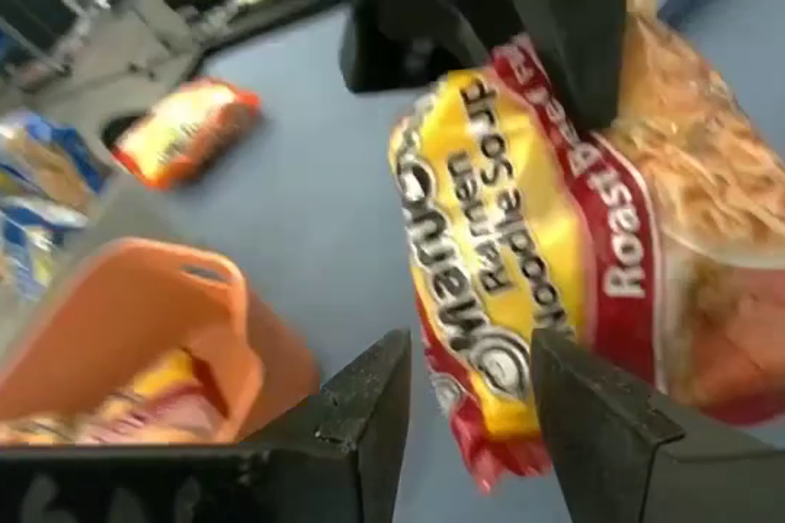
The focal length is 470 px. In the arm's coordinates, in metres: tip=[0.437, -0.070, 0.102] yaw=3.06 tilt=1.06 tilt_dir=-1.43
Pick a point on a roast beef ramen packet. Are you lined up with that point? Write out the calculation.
Roast beef ramen packet: pixel (638, 237)
Spot straight below the gripper: (472, 347)
Gap right in the image ≈ 0.042 m
Gap up in the image ≈ 0.016 m
Image right, in the arm's axes = (cos(yaw), sin(yaw)) = (cos(3.06), sin(3.06)) = (-0.997, 0.082)
Image up, in the arm's axes = (-sin(yaw), cos(yaw)) = (-0.082, -0.997)
Move = gap right · image right + gap up · image up = 0.042 · (-0.997, 0.082) + 0.016 · (-0.082, -0.997) = (-0.043, -0.013) m
Goal = tip + move = (0.437, -0.070) + (-0.043, -0.013) = (0.394, -0.083) m
Length of the move = √((-0.043)² + (-0.013)²) = 0.045 m
Lined up (within 0.02 m)? 0.045 ≥ 0.02, so no
